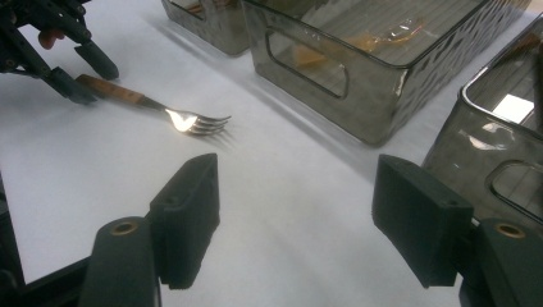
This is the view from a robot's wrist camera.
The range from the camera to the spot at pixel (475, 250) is 64 millimetres.
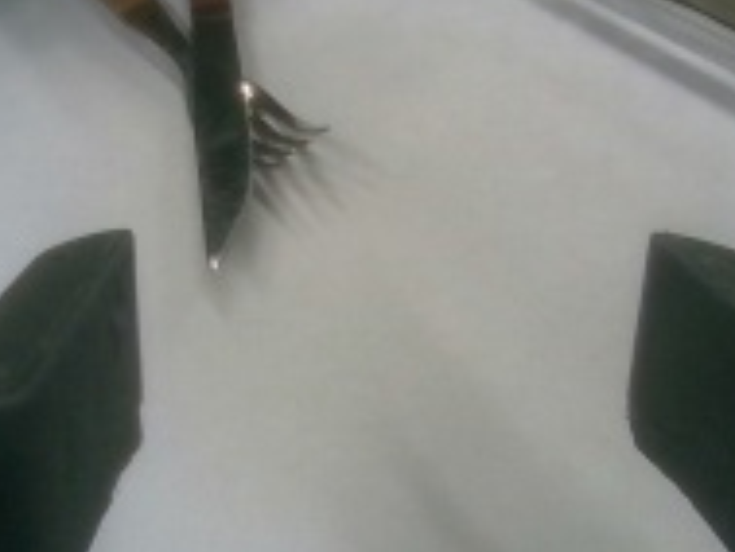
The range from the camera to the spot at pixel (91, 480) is 82 millimetres.
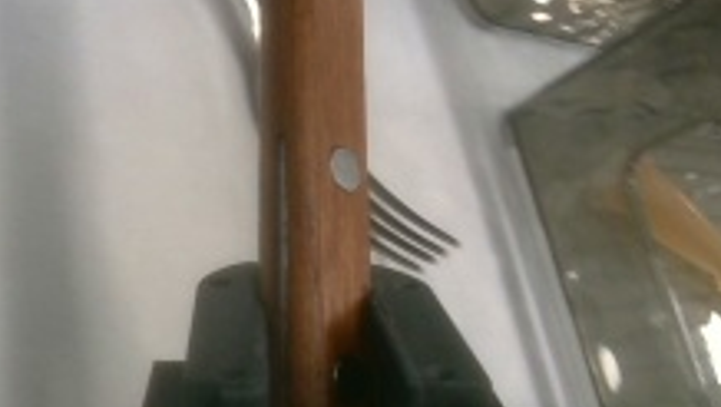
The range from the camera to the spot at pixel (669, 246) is 204 millimetres.
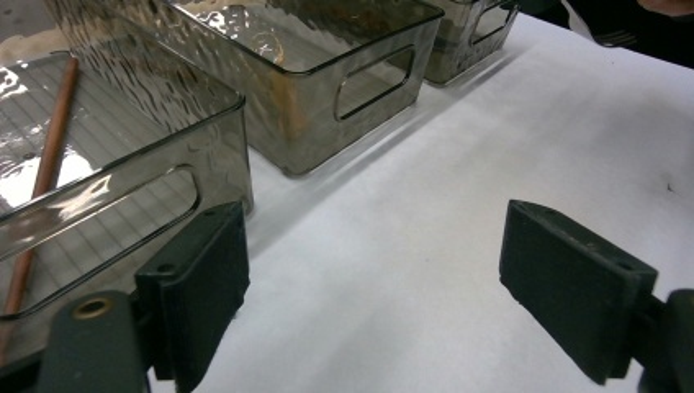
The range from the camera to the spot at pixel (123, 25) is 210 millimetres.
